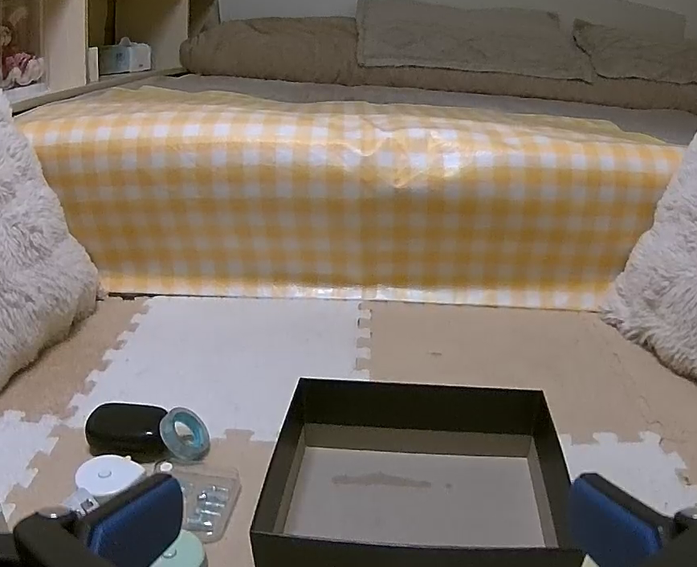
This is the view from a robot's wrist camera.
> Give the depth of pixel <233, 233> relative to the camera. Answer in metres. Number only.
0.746
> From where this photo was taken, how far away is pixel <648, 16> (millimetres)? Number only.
1910
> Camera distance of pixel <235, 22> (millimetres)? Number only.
1804
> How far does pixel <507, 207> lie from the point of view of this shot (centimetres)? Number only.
70.1
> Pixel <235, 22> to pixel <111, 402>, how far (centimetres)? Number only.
158.9
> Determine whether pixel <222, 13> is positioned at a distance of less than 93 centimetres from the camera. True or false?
False.
